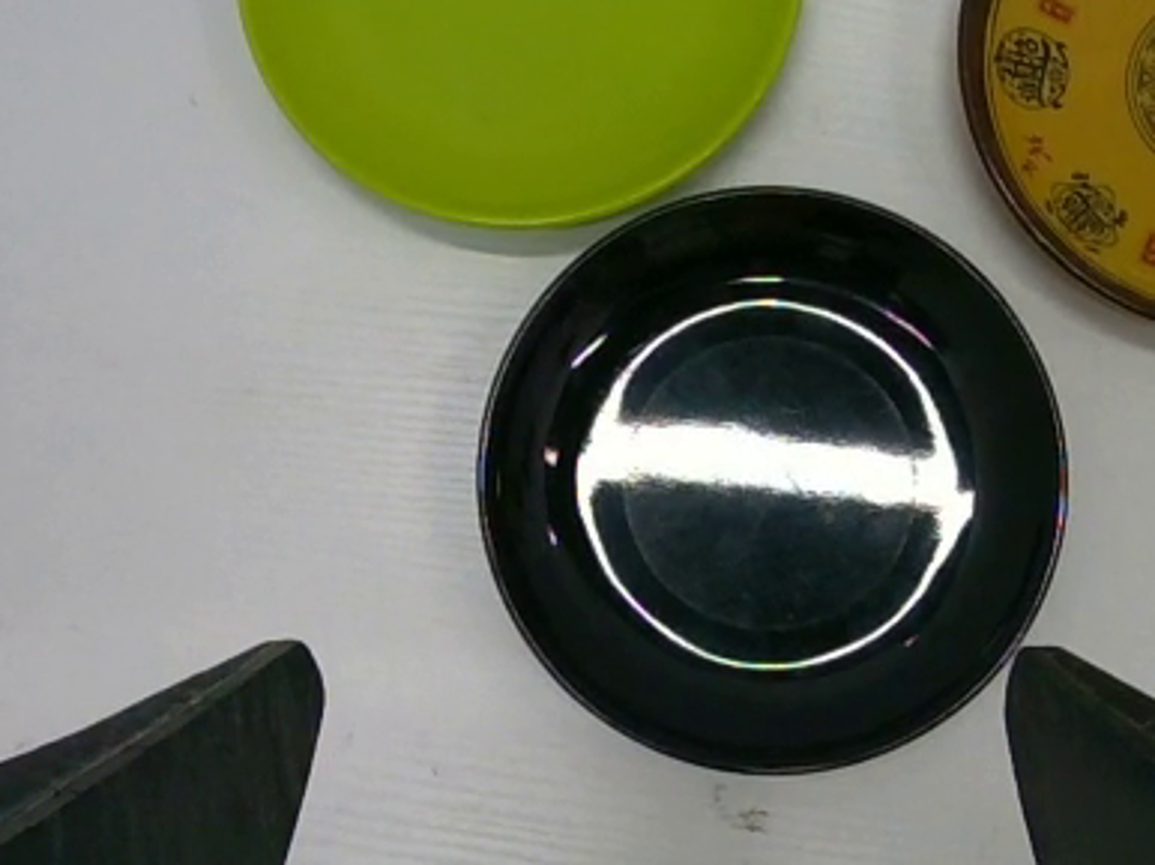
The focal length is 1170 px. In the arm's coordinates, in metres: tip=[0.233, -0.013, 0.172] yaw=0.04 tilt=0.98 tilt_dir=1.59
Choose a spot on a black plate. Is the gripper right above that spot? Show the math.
Black plate: pixel (773, 480)
Going straight down, the gripper lands at: (673, 660)
Offset right in the image ≈ 0.026 m
Offset up in the image ≈ 0.047 m
Image right, in the arm's axes = (cos(yaw), sin(yaw)) = (cos(0.04), sin(0.04)) = (0.999, 0.040)
Image up, in the arm's axes = (-sin(yaw), cos(yaw)) = (-0.040, 0.999)
Move = offset right × image right + offset up × image up = 0.026 × (0.999, 0.040) + 0.047 × (-0.040, 0.999) = (0.024, 0.048) m
Goal = tip + move = (0.233, -0.013) + (0.024, 0.048) = (0.257, 0.035) m
Distance to move = √(0.024² + 0.048²) = 0.054 m
Lined up (within 0.02 m)? 0.054 ≥ 0.02, so no
